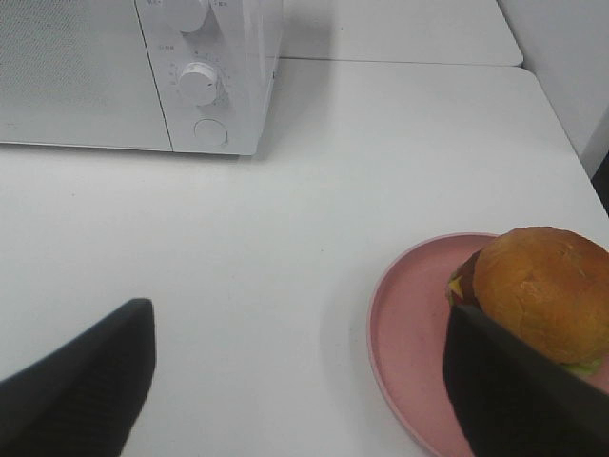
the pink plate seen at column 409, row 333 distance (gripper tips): 0.285 metres
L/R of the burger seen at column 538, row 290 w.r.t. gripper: Right
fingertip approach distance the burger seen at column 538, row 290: 0.158 metres
